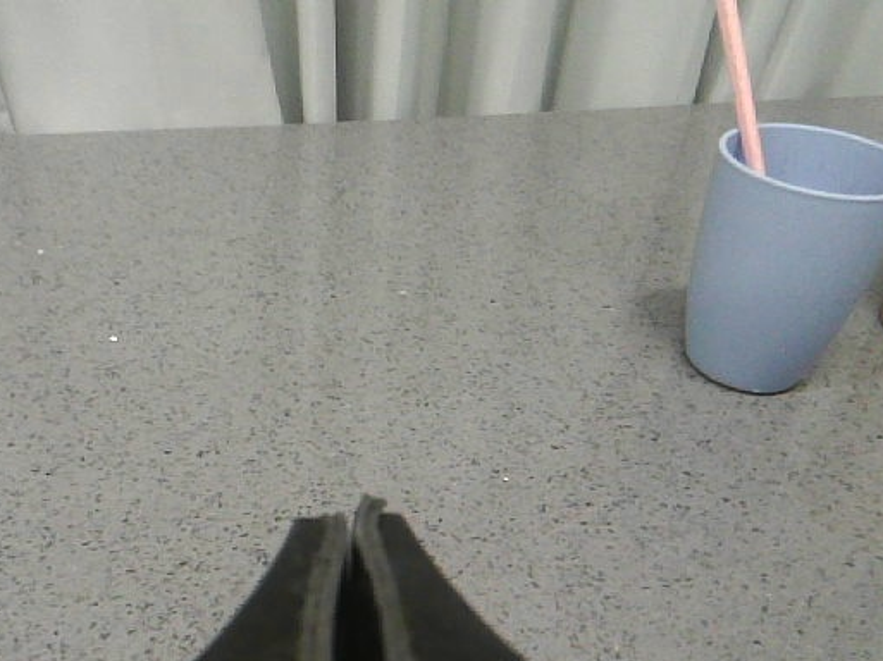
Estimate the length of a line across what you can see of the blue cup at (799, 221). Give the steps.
Physical size ≈ 12.0 cm
Edges: (760, 393), (821, 128)
Size in pixels = √((821 − 760)² + (393 − 128)²) = 272 px
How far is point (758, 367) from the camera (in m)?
0.38
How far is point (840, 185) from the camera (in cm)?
37.7
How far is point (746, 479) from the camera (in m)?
0.35
